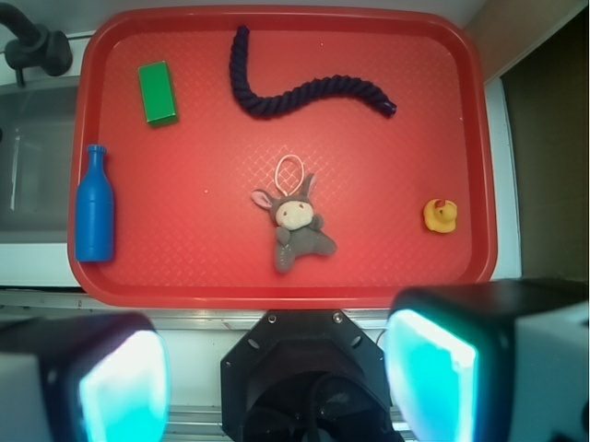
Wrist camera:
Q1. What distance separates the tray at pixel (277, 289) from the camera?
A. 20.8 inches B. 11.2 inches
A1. B. 11.2 inches

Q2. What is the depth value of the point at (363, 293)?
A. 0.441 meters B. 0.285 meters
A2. B. 0.285 meters

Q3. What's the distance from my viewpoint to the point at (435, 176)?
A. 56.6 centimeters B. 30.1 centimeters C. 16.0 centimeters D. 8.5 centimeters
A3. B. 30.1 centimeters

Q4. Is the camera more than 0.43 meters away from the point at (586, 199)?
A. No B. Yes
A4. A. No

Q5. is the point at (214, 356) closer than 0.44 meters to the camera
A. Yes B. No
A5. A. Yes

